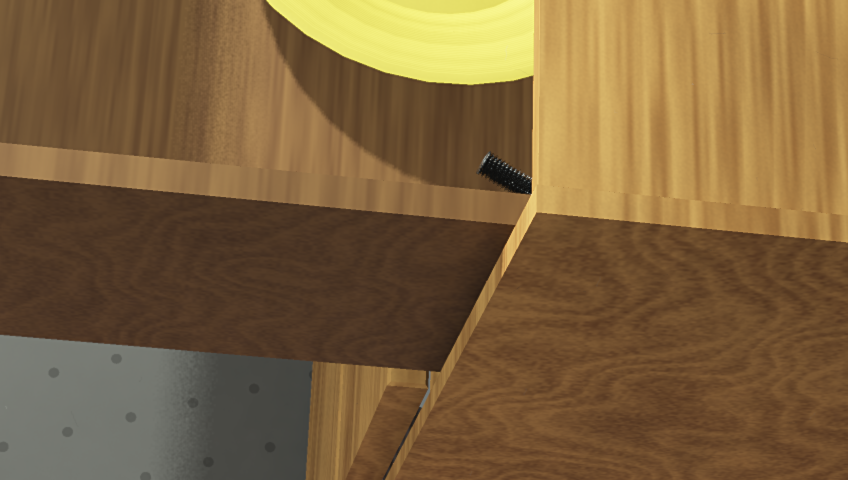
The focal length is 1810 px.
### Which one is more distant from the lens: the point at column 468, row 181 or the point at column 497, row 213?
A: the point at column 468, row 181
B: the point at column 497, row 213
A: the point at column 468, row 181

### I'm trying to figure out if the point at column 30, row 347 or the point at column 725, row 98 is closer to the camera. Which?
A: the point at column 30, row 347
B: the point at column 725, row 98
B: the point at column 725, row 98

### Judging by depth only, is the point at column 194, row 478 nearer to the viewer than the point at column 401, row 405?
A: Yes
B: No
B: No

